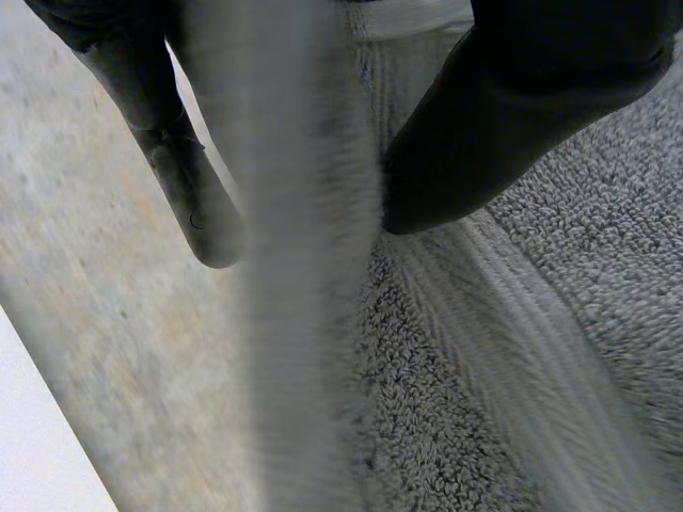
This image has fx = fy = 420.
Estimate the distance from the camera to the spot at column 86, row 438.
Approximately 54.2 cm

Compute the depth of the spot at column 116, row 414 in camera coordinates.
Approximately 55.3 cm

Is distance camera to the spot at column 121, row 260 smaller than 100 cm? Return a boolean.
True

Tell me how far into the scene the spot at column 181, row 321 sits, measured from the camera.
Approximately 58.9 cm

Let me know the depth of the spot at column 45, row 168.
Approximately 59.2 cm

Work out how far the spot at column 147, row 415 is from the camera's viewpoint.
Approximately 55.9 cm

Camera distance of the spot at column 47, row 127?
Approximately 60.3 cm

